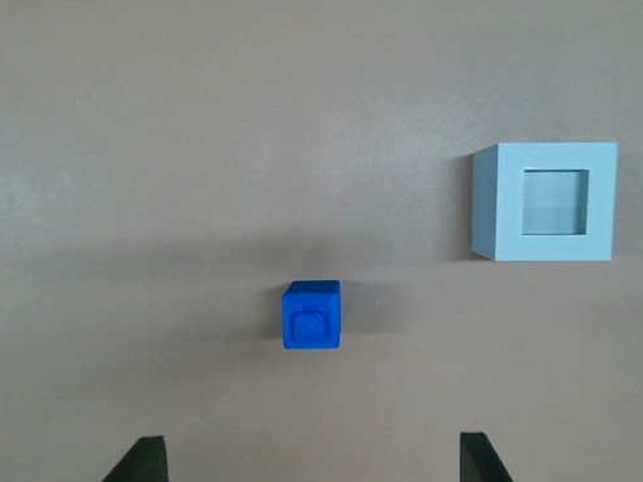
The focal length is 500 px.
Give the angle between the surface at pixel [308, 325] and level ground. 9 degrees
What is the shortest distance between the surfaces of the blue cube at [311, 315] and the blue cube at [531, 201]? 4.8 inches
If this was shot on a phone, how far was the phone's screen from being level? 5 degrees
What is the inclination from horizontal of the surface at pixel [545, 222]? 2 degrees
